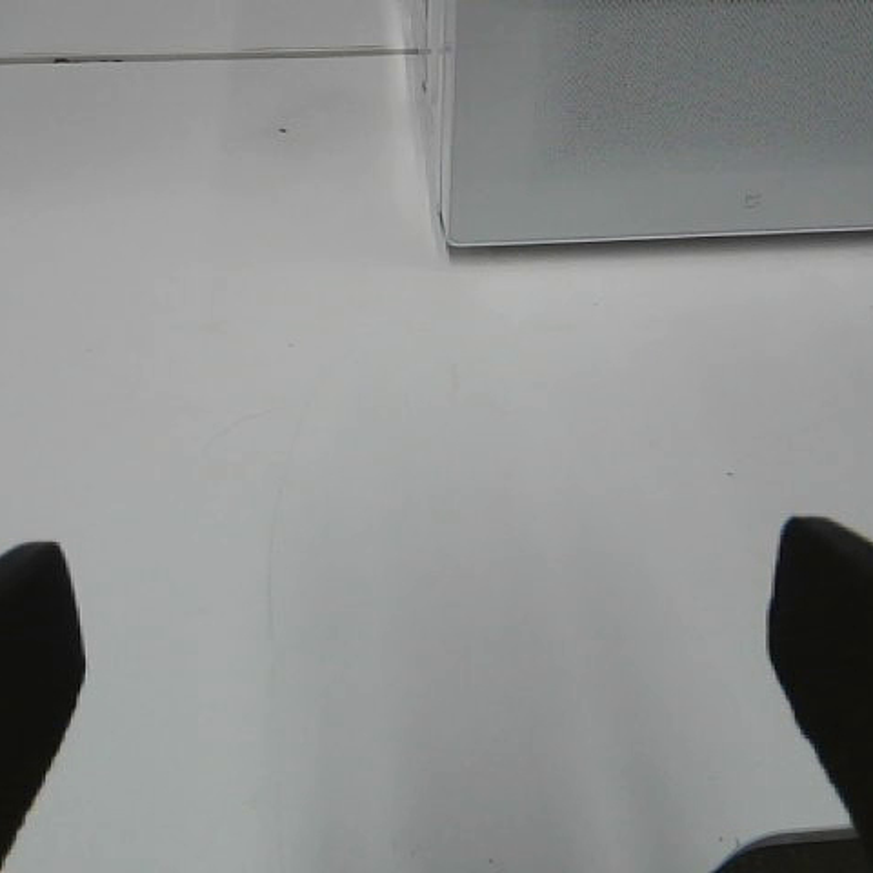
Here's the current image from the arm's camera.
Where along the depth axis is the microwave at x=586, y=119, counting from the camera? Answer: roughly 47.4 centimetres
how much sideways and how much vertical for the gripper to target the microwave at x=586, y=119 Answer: 8.9 centimetres to the right, 4.1 centimetres up
